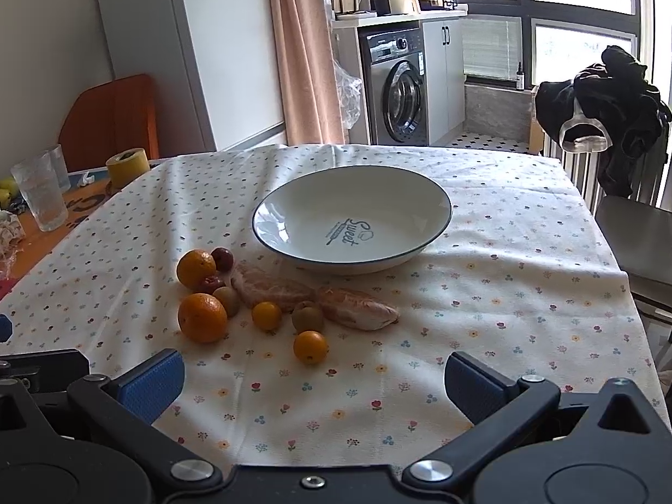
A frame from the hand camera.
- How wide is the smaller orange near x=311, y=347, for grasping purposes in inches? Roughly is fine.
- 1 in.
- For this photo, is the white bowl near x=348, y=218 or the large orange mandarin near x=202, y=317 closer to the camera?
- The large orange mandarin.
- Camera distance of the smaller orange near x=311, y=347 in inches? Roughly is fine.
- 12 in.
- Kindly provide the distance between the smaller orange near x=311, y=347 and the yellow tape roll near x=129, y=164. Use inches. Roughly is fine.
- 22 in.
